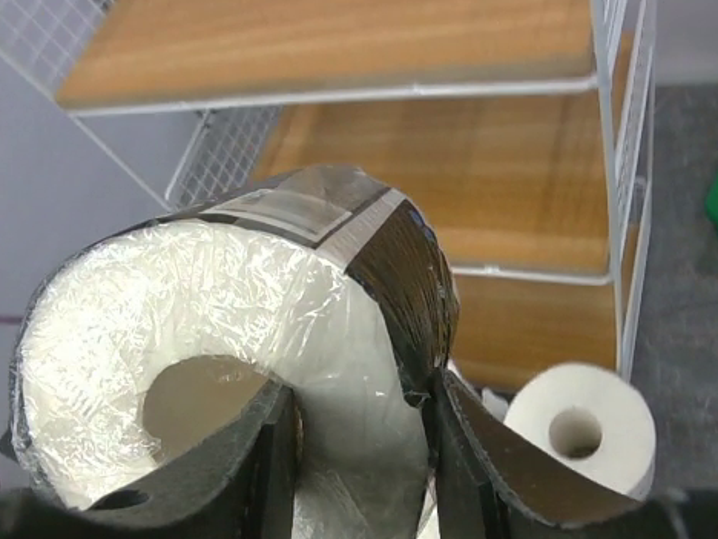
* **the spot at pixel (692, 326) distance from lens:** 0.547 m.
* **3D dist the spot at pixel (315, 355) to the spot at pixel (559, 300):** 0.519 m.
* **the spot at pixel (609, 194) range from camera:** 0.298 m.
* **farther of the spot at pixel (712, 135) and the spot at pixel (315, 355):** The spot at pixel (712, 135).
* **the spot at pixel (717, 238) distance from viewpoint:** 0.577 m.
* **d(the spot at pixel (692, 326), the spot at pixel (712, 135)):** 0.223 m.
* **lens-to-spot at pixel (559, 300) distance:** 0.598 m.
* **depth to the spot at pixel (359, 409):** 0.126 m.
